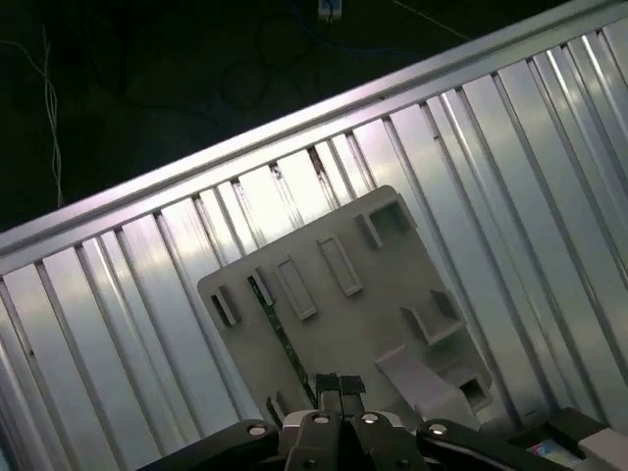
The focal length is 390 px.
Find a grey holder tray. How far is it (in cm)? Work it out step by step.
Pixel: (356, 294)
Endpoints: (253, 396), (450, 296)
Size in pixels = sqrt((450 - 253)^2 + (396 - 296)^2) = 221 px
Real size: about 19.8 cm
Distance from the camera = focal length * real size / size in pixels = 390 * 19.8 / 221 = 34.9 cm
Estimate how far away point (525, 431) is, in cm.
35.5
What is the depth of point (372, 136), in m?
0.377
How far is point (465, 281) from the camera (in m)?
0.374
